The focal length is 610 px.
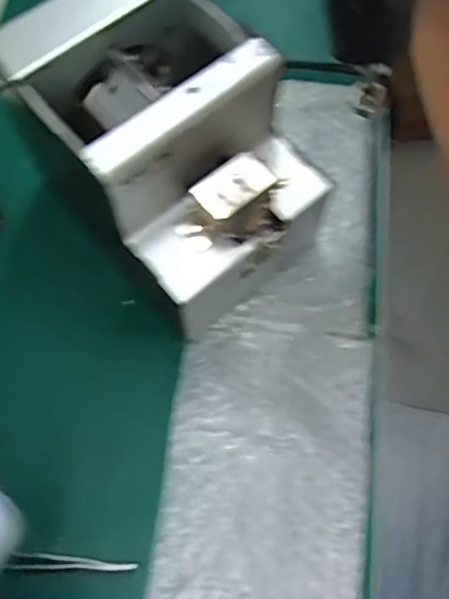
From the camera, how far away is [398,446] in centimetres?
57.3

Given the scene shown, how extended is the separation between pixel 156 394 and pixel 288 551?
153 millimetres

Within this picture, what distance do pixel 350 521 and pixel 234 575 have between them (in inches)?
3.01

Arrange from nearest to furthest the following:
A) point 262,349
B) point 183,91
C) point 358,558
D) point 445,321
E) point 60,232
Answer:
1. point 183,91
2. point 358,558
3. point 262,349
4. point 60,232
5. point 445,321

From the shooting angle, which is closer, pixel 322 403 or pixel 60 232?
pixel 322 403

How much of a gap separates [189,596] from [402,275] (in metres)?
0.902

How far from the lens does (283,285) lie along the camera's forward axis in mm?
434

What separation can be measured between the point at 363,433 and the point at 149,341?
6.75 inches

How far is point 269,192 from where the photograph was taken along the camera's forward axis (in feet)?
1.189

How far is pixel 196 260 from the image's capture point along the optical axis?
361 millimetres

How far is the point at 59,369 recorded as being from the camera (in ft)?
1.541

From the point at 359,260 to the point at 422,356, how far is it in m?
0.828

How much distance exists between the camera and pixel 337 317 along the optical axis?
427 millimetres

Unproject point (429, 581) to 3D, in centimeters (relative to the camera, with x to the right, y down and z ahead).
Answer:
(16.9, 23.0, 51.4)

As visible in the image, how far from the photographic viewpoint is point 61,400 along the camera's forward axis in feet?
1.538

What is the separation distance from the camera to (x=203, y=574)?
0.367 meters

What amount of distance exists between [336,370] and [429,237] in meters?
0.783

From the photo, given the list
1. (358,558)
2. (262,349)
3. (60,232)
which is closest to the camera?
(358,558)

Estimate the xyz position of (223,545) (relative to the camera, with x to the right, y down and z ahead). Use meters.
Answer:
(-0.001, 0.147, 0.374)

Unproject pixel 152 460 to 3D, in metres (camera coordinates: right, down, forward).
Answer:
(-0.054, 0.120, 0.465)

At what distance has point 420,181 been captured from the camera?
3.322 feet

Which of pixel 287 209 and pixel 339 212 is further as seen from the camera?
pixel 339 212

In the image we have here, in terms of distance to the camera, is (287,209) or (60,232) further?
(60,232)
